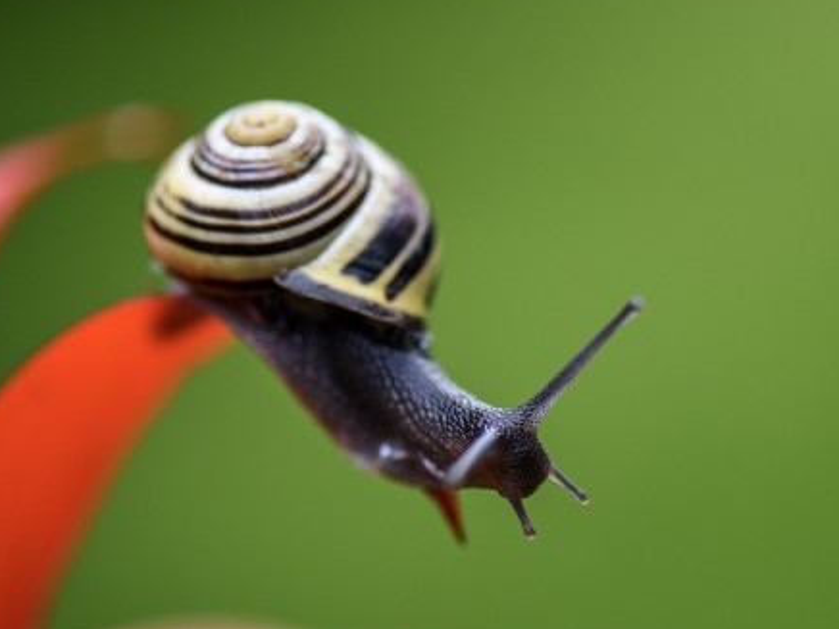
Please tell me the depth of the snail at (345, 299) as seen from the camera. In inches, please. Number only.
6.7
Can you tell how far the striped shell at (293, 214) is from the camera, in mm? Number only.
168
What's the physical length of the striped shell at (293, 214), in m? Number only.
0.019
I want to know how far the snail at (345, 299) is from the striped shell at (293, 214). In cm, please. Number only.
0.7
